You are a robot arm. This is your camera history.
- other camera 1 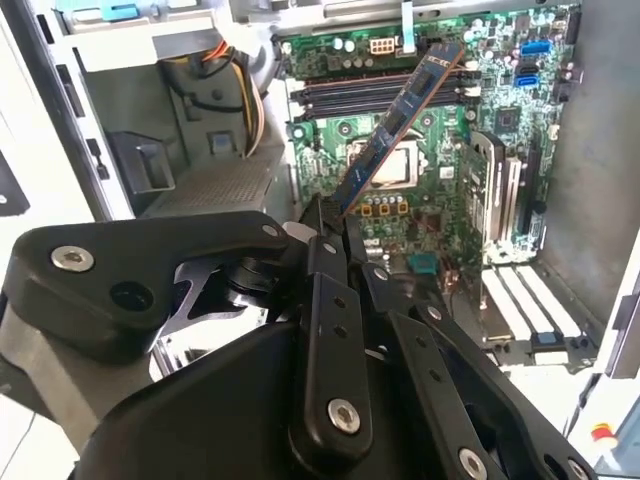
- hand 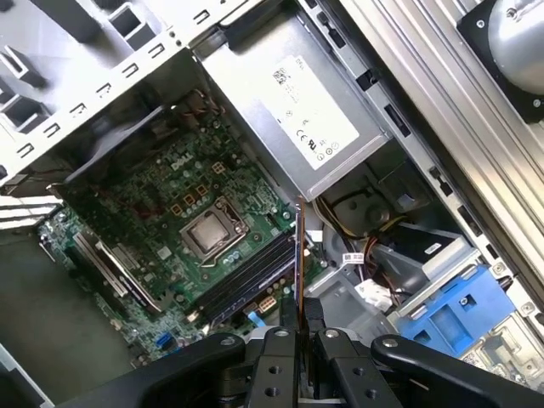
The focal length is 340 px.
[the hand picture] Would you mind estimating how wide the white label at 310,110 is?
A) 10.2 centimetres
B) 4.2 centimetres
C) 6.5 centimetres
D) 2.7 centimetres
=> B) 4.2 centimetres
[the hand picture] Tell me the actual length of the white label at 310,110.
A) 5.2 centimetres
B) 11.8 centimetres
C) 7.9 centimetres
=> C) 7.9 centimetres
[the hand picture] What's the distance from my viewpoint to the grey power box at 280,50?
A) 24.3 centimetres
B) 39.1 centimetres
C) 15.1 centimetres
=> A) 24.3 centimetres
